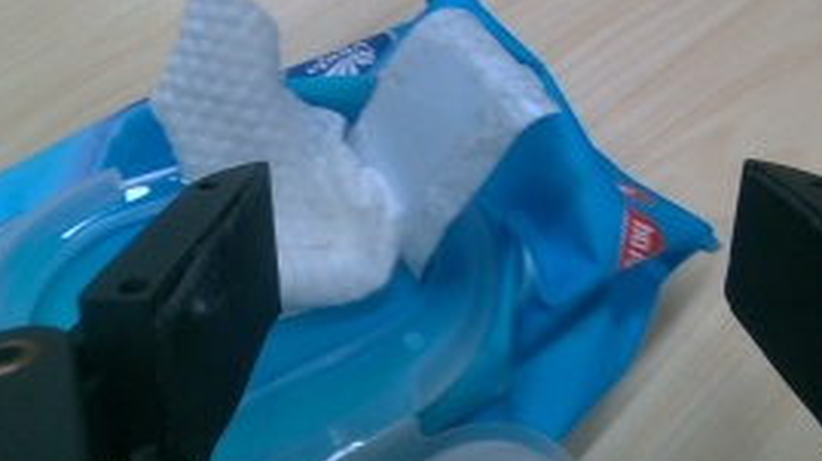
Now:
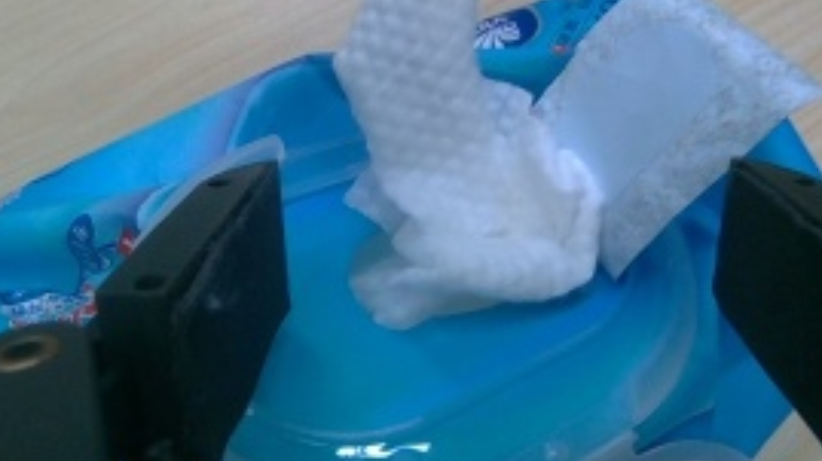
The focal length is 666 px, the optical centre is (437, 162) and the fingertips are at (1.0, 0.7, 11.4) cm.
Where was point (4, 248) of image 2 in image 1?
out of view
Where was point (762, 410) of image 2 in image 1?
[571, 393]
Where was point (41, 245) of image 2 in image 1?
out of view
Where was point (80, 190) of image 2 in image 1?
out of view
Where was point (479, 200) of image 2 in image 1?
[294, 217]
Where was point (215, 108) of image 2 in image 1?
[79, 143]
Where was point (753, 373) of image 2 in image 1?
[557, 360]
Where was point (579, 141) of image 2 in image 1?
[383, 160]
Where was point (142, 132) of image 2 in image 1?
[12, 169]
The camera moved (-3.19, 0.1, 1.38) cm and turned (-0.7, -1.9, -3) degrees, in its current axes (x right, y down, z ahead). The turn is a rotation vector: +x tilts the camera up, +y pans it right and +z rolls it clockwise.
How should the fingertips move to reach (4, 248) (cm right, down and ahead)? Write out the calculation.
Same point in image 1: out of view, so can't triangulate
Depth ≈ 13.5 cm
Right of the camera = (x - centre x) × depth / focal length = (4 - 437) × 13.5 / 666 = -8.8 cm
Down from the camera = (y - centre y) × depth / focal length = (248 - 162) × 13.5 / 666 = 1.7 cm
Offset = (right, down, depth) - fingertips = (-8.8, 1.7, 13.5) - (1.0, 0.7, 11.4) = (-9.8, 1.0, 2.1) cm
Between the fingers? no
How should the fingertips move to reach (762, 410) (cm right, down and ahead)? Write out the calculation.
Same point in image 1: (571, 393)
Lens distortion: small
Corrected for the turn = (571, 393) rotated by (0.7, 1.9, 3) degrees = (581, 393)
Parallax in x = 581 - 762 = -181 px
Pixels from centre = 581 - 437 = 144 px
Depth = (focal length × move right - pixels from centre × move ahead) / parallax = (666 × (-3.19) - 144 × 1.38) / (-181) = (-2124.54 - 198.72) / (-181) = -2323.26 / (-181) = 12.8 cm
Right of the camera = (x - centre x) × depth / focal length = (762 - 437) × 12.8 / 666 = 6.2 cm
Down from the camera = (y - centre y) × depth / focal length = (410 - 162) × 12.8 / 666 = 4.8 cm
Offset = (right, down, depth) - fingertips = (6.2, 4.8, 12.8) - (1.0, 0.7, 11.4) = (5.2, 4.1, 1.4) cm
Between the fingers? no
